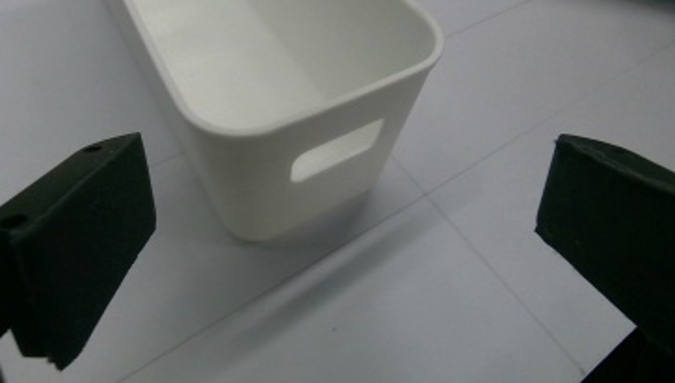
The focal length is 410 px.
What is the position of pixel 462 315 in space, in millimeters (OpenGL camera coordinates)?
(58, -58, -191)

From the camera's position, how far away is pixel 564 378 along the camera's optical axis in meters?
0.182

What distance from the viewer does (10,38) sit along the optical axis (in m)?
0.254

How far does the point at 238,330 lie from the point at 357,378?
0.181ft

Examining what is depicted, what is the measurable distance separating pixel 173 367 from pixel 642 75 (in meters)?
0.349

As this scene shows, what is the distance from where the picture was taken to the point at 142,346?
0.556 feet

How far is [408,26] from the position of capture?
15.9 cm

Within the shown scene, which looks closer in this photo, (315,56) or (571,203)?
(571,203)

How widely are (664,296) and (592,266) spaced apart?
0.014 meters

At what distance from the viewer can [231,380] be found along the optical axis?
16.7cm

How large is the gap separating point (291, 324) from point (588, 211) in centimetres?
13.3

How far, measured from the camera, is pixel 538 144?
0.250 metres

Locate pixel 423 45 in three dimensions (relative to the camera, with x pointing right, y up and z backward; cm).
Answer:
(3.2, 5.6, -15.4)

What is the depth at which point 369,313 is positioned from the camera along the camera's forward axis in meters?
0.187

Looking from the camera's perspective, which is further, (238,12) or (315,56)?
(238,12)

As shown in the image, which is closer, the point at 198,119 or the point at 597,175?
the point at 597,175

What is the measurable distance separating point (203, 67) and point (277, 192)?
142 millimetres

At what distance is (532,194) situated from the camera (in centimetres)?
23.1

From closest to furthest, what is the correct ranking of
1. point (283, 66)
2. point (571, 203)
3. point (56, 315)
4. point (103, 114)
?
point (56, 315) → point (571, 203) → point (103, 114) → point (283, 66)

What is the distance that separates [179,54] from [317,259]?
165 millimetres

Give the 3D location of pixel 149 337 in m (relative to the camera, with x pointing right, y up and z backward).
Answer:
(-0.081, -0.063, -0.172)

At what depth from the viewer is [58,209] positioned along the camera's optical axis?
0.200 feet

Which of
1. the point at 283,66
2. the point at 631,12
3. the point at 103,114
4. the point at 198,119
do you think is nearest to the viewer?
the point at 198,119
